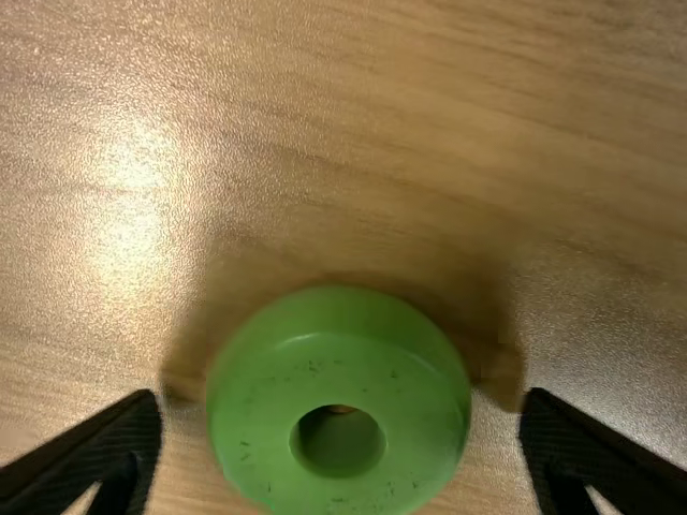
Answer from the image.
distance camera to pixel column 337, row 118: 7.6 cm
pixel column 164, row 210 range from camera: 8.3 cm
dist pixel column 184, row 266 to pixel column 412, row 244: 4.7 cm
measured depth of pixel column 572, row 178: 7.9 cm
depth at pixel column 127, row 310: 9.1 cm
pixel column 184, row 266 camera distance: 8.7 cm
viewer distance to pixel column 670, row 217: 8.1 cm
pixel column 412, row 244 distance from viewpoint: 8.4 cm
